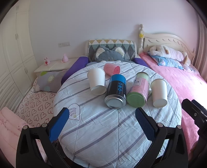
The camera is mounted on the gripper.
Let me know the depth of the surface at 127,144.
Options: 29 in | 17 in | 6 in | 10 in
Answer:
6 in
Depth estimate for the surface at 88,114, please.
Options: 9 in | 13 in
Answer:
9 in
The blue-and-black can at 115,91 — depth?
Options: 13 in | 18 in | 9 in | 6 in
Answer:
9 in
